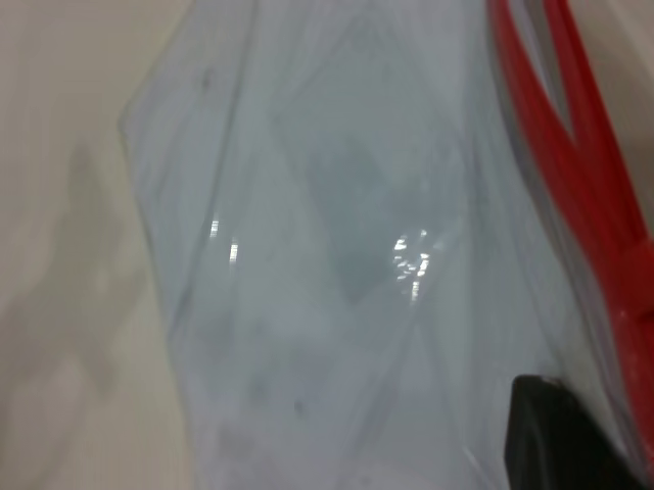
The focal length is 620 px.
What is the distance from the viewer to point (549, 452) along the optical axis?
0.305ft

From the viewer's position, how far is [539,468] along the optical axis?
0.299ft

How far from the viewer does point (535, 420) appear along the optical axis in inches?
4.09

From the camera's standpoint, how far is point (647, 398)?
11.1 cm

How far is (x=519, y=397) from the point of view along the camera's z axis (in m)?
0.116

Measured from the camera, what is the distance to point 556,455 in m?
0.092
